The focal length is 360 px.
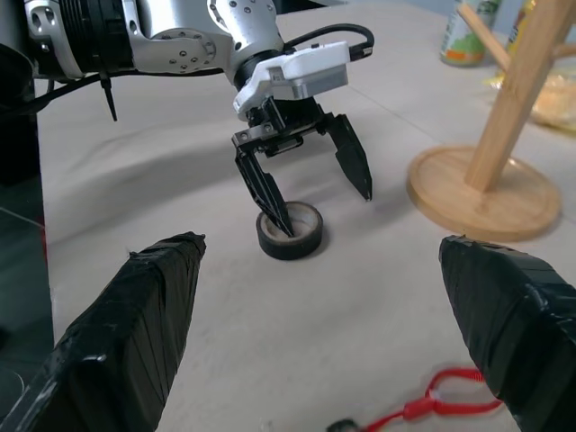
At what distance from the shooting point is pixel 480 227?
0.915 ft

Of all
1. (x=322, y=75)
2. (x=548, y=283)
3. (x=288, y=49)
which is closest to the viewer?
(x=548, y=283)

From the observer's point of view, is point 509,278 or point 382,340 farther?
point 382,340

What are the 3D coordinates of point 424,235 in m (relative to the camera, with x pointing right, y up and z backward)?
(0.113, -0.016, -0.282)

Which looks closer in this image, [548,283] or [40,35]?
[548,283]

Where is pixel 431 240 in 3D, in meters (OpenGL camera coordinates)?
(0.117, -0.020, -0.278)

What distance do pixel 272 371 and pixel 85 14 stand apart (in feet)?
0.83

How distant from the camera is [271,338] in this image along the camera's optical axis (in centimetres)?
21.7

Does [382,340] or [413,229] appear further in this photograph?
[413,229]

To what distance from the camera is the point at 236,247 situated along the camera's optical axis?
0.27 meters

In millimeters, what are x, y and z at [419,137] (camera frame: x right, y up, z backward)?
(151, 87, -390)

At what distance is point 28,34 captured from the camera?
0.23 m

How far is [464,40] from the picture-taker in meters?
0.51

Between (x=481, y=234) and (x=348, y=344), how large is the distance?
0.15 m

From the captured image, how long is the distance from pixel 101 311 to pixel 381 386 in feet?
0.57

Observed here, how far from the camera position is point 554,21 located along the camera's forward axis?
8.41 inches

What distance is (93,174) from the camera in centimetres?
34.7

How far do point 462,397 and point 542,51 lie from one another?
0.715ft

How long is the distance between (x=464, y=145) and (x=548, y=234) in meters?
0.12

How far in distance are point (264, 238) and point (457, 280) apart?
18.1 cm

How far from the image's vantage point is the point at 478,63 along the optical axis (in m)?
0.53

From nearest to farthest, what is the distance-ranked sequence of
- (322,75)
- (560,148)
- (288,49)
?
(322,75) → (288,49) → (560,148)

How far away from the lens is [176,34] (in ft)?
0.80
